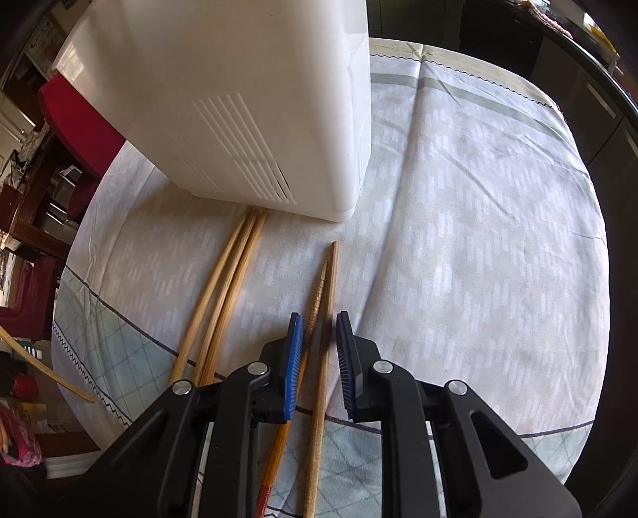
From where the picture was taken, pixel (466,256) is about 12.6 centimetres away.
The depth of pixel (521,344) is 10.4 centimetres.
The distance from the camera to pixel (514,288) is 11.5 centimetres.
